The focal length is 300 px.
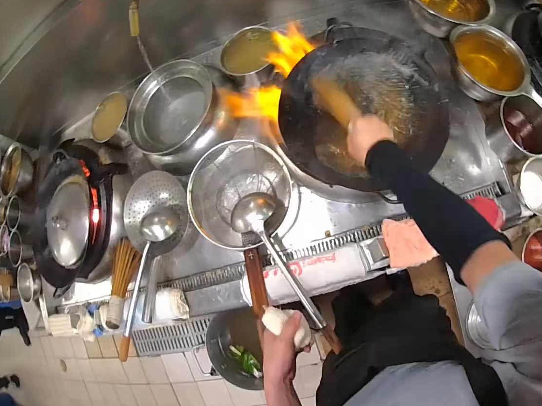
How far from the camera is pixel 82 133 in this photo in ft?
3.54

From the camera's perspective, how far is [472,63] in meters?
0.69

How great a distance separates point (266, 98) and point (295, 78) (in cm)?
9.5

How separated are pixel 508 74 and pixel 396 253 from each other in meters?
0.64

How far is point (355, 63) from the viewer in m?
0.76

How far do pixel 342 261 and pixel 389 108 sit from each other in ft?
1.43

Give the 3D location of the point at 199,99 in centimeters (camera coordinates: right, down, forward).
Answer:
(-24.5, -33.4, 92.7)

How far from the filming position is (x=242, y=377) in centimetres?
91.8

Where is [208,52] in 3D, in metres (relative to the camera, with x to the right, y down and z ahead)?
(-0.263, -0.569, 1.034)

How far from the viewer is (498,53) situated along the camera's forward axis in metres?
0.61

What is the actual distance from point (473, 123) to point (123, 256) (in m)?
1.19

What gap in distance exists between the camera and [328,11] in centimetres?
93.6

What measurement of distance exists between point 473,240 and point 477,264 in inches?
2.47

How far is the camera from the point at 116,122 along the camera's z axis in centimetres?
98.3

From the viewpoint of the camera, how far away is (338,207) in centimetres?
82.7

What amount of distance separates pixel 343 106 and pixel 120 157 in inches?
31.50

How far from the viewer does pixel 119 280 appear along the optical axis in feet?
2.76

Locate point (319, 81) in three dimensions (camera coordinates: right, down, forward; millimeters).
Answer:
(122, -333, 764)
